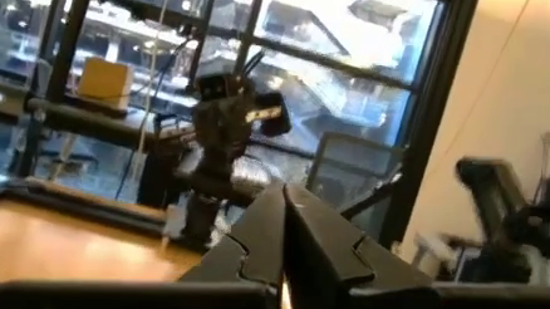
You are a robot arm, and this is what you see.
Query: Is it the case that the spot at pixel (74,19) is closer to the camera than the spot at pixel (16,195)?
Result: no
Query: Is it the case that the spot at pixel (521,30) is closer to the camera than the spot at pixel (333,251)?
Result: no
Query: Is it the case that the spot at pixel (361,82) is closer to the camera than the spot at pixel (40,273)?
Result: no
